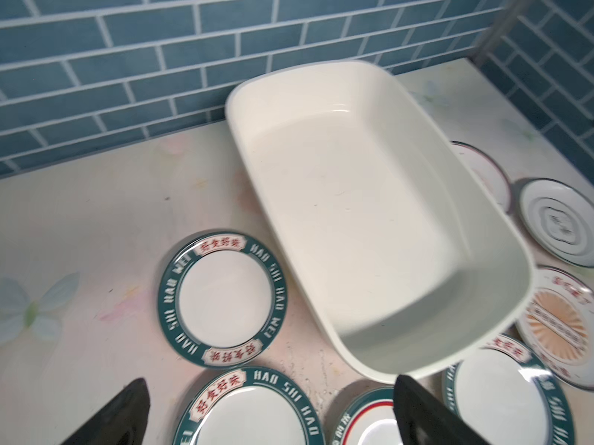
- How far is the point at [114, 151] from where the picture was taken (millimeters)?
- Around 421 millimeters.
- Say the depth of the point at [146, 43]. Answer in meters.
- Maybe 0.349 meters.
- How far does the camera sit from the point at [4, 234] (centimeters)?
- About 32.5 centimeters.
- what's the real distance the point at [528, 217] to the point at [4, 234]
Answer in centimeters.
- The distance is about 91.5 centimeters.
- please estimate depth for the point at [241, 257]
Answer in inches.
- 14.9 inches.
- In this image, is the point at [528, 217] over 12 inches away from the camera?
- Yes.
